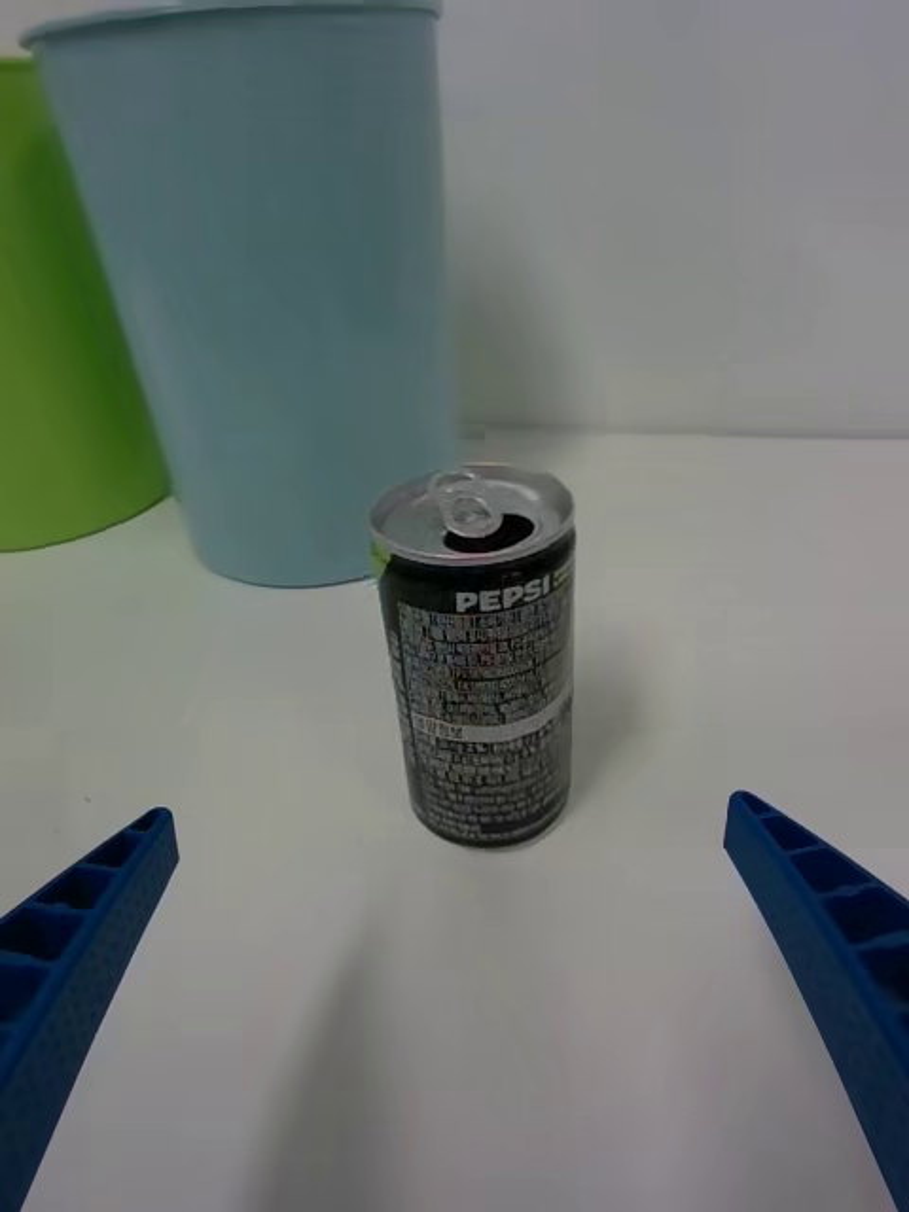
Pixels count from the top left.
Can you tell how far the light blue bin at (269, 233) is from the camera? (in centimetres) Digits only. 27.1
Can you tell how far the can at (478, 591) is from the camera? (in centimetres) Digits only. 17.3
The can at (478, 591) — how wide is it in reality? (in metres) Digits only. 0.049
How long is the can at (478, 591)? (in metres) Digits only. 0.111
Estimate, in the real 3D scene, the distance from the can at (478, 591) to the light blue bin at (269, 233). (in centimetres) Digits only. 18.2
